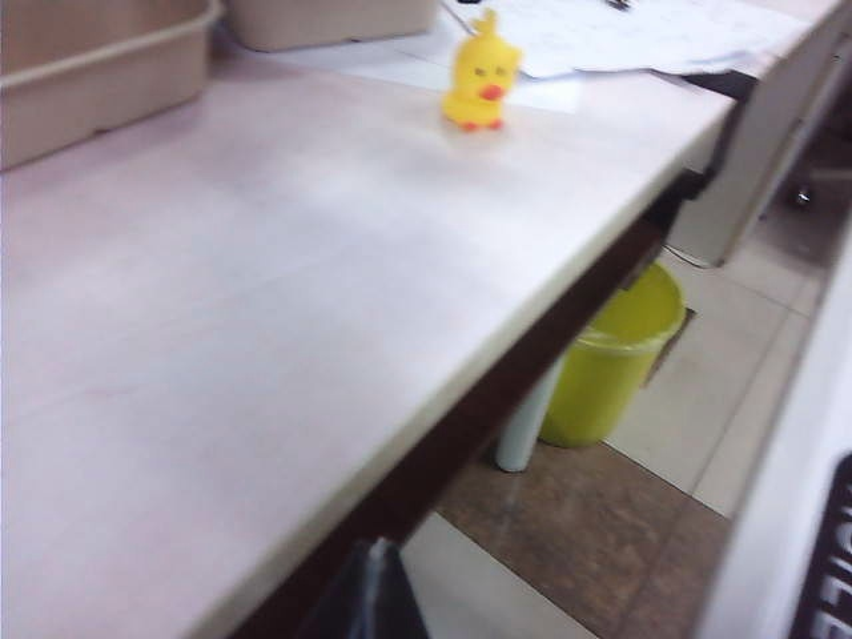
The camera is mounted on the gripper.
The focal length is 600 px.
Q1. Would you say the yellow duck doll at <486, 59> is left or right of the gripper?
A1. right

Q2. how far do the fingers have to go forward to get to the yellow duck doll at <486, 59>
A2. 293 millimeters

